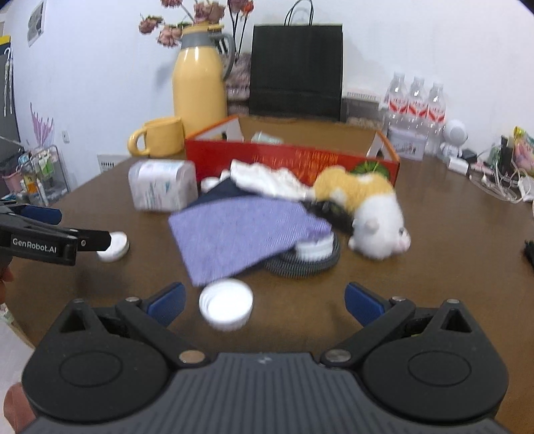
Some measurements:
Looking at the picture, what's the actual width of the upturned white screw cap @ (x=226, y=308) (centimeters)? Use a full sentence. The upturned white screw cap @ (x=226, y=308) measures 4.2 cm across.
